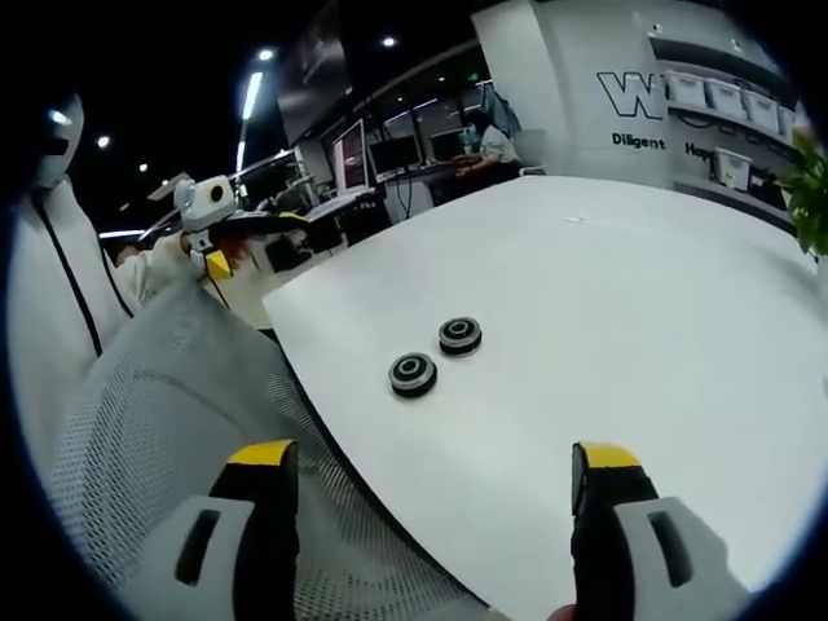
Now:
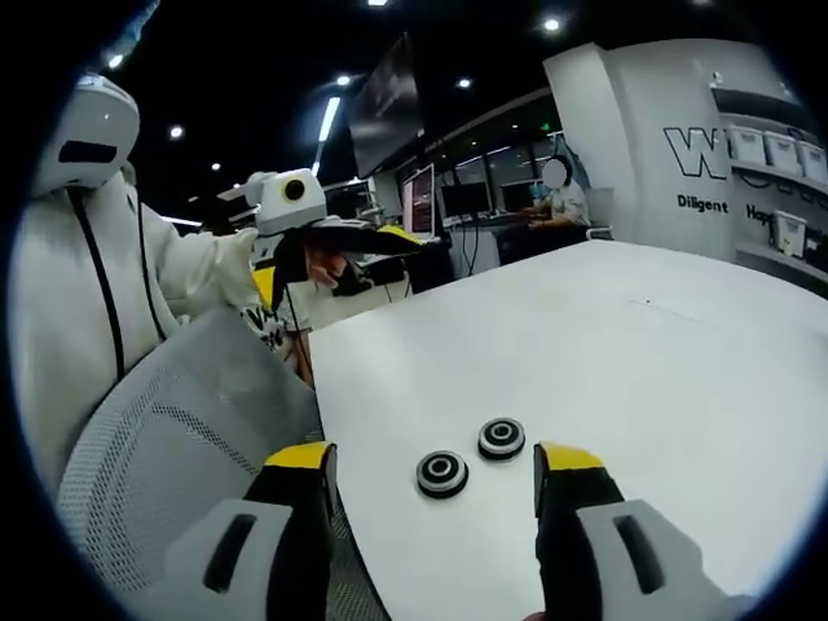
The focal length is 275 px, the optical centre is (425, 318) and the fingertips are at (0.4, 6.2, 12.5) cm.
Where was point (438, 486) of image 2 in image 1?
[410, 383]
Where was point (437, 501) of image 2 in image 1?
[411, 400]
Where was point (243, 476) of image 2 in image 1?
[227, 427]
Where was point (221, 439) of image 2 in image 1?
[203, 395]
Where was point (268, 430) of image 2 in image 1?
[242, 383]
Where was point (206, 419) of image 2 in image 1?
[185, 379]
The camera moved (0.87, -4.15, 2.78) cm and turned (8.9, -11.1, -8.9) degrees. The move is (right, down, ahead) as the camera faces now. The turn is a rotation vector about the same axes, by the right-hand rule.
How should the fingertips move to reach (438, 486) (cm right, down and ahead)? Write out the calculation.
In image 1: (410, 383)
Lens distortion: too large to triangulate
Depth ~ 19.1 cm
Right of the camera ~ 1.1 cm
Down from the camera ~ 13.4 cm
Offset = (right, down, depth) - fingertips = (1.1, 13.4, 19.1) - (0.4, 6.2, 12.5) = (0.7, 7.2, 6.6) cm
Between the fingers? no
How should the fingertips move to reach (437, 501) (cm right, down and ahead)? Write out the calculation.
In image 1: (411, 400)
Lens distortion: too large to triangulate
Depth ~ 19.3 cm
Right of the camera ~ 1.1 cm
Down from the camera ~ 15.3 cm
Offset = (right, down, depth) - fingertips = (1.1, 15.3, 19.3) - (0.4, 6.2, 12.5) = (0.7, 9.1, 6.8) cm
Between the fingers? no
